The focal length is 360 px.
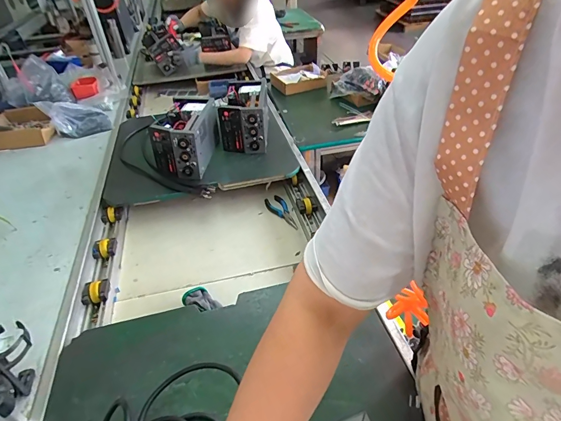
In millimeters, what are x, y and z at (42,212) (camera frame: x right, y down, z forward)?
(-665, 6, 1008)

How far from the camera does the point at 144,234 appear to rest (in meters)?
1.004

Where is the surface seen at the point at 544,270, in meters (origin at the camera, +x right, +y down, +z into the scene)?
(0.143, 0.032, 0.195)

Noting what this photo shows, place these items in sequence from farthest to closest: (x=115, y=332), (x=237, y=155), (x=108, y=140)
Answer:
(x=108, y=140) > (x=237, y=155) > (x=115, y=332)

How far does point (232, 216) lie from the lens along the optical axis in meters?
1.075

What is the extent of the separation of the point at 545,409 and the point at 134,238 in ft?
3.149

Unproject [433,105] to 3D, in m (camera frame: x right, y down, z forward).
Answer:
(0.093, -0.063, 0.218)

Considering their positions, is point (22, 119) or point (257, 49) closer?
point (22, 119)

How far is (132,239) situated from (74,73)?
1.163 meters

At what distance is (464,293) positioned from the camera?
216mm

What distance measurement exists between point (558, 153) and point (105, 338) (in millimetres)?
738

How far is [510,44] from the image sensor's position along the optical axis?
18.7 cm

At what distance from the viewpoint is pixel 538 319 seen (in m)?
0.172

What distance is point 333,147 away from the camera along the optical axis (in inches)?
50.81

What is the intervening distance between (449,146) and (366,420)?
1.069 feet

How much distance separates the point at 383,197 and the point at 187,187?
847 millimetres

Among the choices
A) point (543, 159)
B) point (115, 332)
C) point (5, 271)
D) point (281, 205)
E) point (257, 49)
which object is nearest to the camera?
point (543, 159)

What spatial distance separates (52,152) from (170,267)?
0.737 m

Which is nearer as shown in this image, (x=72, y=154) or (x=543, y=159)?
(x=543, y=159)

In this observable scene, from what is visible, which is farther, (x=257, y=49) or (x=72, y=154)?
(x=257, y=49)

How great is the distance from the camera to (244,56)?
6.298 ft

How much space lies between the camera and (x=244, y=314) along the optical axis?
0.708 meters

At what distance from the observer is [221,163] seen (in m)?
1.171
